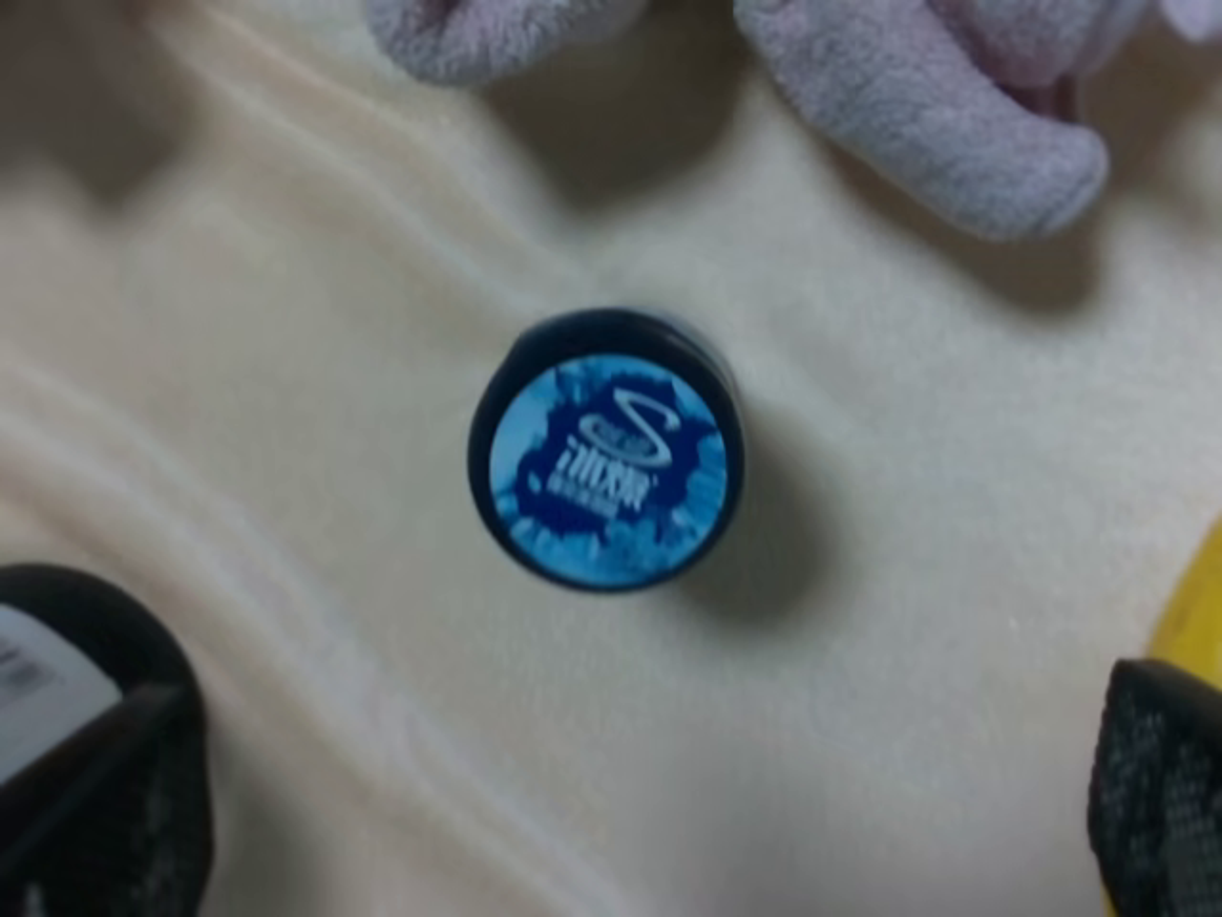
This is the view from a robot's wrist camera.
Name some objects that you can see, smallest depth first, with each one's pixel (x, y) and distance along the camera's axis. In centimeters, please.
- small blue-labeled container: [606, 453]; 19.0 cm
- yellow object: [1188, 635]; 25.0 cm

